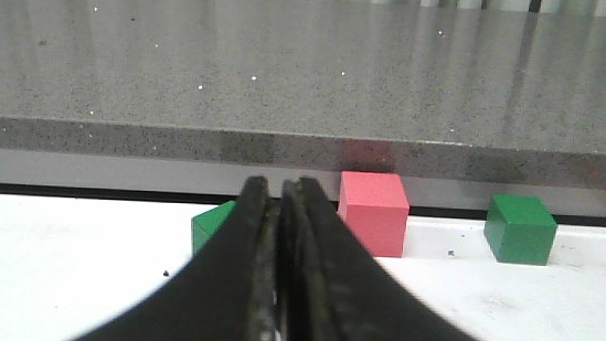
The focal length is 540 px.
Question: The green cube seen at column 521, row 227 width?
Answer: 6.8 cm

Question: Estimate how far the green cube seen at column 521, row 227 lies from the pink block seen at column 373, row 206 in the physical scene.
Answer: 14.4 cm

